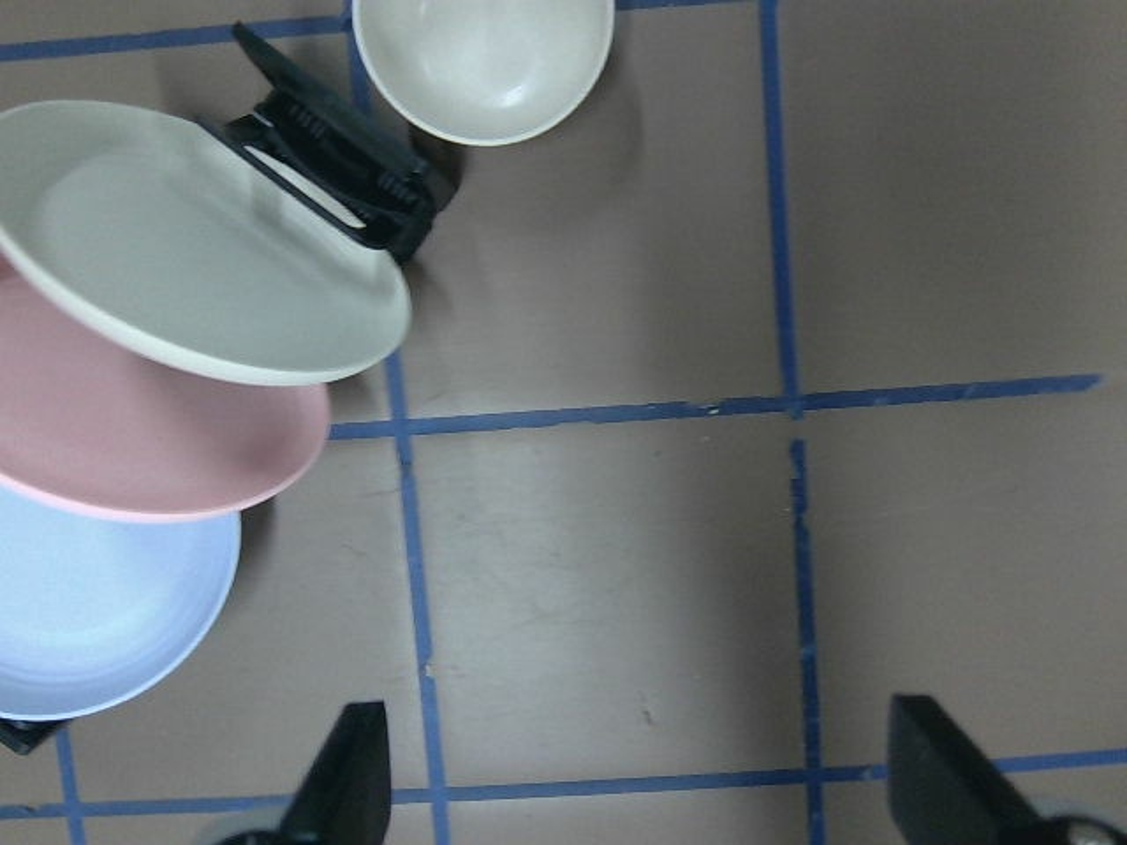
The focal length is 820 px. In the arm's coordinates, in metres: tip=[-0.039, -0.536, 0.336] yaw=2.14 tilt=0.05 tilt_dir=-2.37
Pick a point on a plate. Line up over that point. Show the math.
Plate: pixel (143, 227)
Going straight down, the gripper lands at: (599, 484)
Offset right in the image ≈ -0.218 m
Offset up in the image ≈ 0.142 m
Image right, in the arm's axes = (cos(yaw), sin(yaw)) = (cos(2.14), sin(2.14)) = (-0.539, 0.842)
Image up, in the arm's axes = (-sin(yaw), cos(yaw)) = (-0.842, -0.539)
Move = offset right × image right + offset up × image up = -0.218 × (-0.539, 0.842) + 0.142 × (-0.842, -0.539) = (-0.002, -0.260) m
Target = tip + move = (-0.039, -0.536) + (-0.002, -0.260) = (-0.041, -0.796) m
Distance to move = √((-0.002)² + (-0.260)²) = 0.260 m
Already lined up (within 0.02 m)? 0.260 ≥ 0.02, so no
